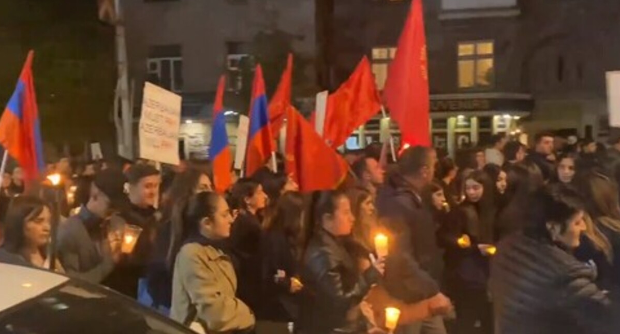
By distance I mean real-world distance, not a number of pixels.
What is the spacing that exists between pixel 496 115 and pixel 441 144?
175cm

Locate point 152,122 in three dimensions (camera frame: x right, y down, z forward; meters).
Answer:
(-1.18, -0.33, 7.87)

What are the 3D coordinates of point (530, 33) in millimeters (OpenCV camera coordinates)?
(6125, -3691, 29128)

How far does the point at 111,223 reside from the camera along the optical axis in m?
5.87

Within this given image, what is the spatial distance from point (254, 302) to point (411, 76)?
101 inches

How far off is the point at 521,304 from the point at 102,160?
8559mm

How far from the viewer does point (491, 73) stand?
29690mm

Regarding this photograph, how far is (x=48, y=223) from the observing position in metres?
5.11

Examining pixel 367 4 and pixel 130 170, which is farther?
pixel 367 4

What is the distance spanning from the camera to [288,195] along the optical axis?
670 cm

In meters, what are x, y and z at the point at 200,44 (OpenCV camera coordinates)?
(-3.14, -3.52, 30.10)

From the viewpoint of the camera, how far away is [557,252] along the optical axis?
4.48m

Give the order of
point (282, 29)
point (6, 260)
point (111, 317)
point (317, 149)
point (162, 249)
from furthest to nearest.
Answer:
point (282, 29)
point (317, 149)
point (162, 249)
point (6, 260)
point (111, 317)

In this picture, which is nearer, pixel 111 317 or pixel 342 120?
pixel 111 317

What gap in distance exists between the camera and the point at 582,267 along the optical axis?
176 inches

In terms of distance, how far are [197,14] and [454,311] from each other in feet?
78.6

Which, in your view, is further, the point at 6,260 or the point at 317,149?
the point at 317,149

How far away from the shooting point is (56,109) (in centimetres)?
2713

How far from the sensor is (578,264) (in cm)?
450

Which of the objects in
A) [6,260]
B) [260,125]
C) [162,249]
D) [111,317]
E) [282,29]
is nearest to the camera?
[111,317]

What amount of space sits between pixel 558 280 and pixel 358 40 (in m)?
26.4

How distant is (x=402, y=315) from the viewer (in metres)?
6.15

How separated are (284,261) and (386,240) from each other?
763 mm
